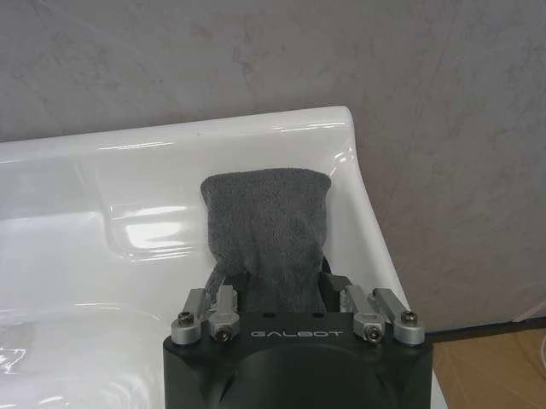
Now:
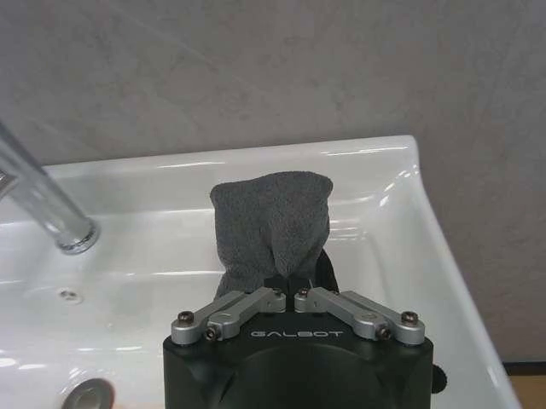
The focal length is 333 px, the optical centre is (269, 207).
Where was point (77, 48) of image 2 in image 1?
out of view
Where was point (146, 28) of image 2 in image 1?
out of view
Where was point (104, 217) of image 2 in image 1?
out of view
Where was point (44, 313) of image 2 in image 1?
out of view
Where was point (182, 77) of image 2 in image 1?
out of view
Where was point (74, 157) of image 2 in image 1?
out of view
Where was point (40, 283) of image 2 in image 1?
out of view
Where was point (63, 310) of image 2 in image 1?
out of view
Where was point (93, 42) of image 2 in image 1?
out of view
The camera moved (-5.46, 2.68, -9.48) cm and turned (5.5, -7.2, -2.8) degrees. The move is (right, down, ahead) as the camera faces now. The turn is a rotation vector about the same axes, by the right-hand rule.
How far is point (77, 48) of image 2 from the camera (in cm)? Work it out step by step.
In image 1: out of view, so can't triangulate
Depth ≈ 29.6 cm
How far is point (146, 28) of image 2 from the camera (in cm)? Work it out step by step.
In image 1: out of view, so can't triangulate
Depth ≈ 28.4 cm
